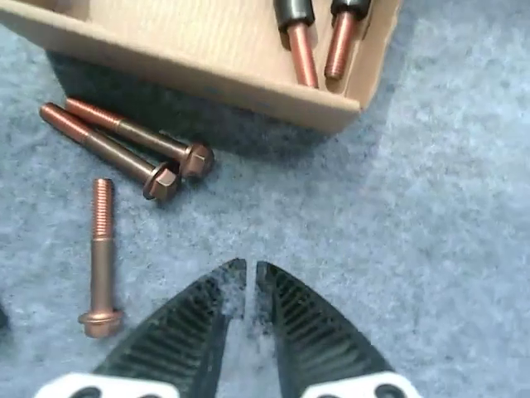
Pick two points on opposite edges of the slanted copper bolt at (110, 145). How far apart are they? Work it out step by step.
Real size ≈ 6.4 cm
Opposite edges: (70, 114), (174, 194)
Size in the image = √((174 − 70)² + (194 − 114)²) = 131 px
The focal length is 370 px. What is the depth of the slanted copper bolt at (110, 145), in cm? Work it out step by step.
Depth = focal length × real size ÷ size in the image = 370 × 6.4 ÷ 131 = 18.1 cm
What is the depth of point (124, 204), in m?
0.19
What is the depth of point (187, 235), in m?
0.19
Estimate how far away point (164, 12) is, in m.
0.18
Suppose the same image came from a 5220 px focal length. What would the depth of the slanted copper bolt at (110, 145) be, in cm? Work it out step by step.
Depth = focal length × real size ÷ size in the image = 5220 × 6.4 ÷ 131 = 255.0 cm
